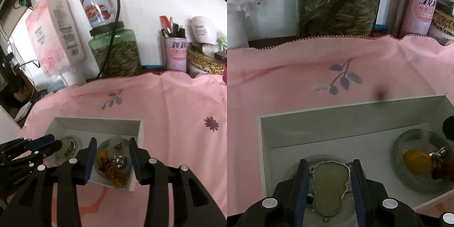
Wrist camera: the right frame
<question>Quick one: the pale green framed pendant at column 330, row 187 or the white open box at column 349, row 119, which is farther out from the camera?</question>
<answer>The farther one is the white open box.</answer>
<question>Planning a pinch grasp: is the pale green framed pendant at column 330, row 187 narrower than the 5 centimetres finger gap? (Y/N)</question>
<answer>Y.</answer>
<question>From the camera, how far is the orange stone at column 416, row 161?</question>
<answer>Around 16.0 centimetres.</answer>
